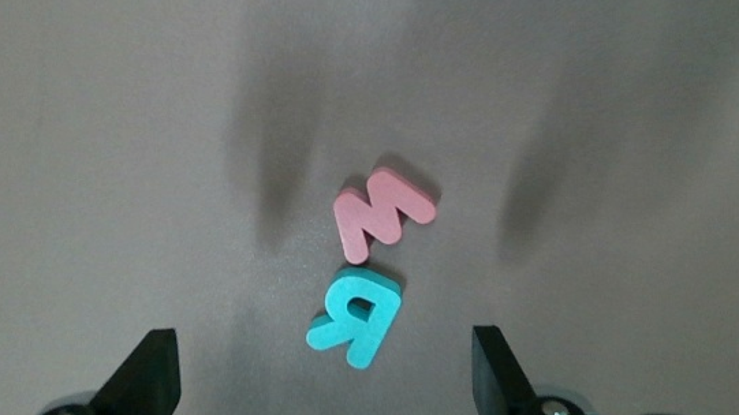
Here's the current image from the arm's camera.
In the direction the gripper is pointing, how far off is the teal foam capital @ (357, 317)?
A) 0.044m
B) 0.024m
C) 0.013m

B

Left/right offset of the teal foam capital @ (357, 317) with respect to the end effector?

0.010m to the right

